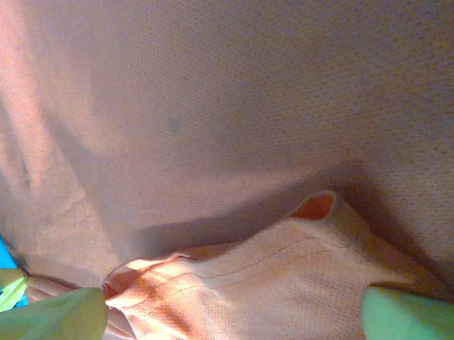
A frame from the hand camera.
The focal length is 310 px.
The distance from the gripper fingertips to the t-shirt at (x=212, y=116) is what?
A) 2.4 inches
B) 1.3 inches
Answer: A
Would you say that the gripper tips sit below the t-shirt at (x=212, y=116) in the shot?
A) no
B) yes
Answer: B
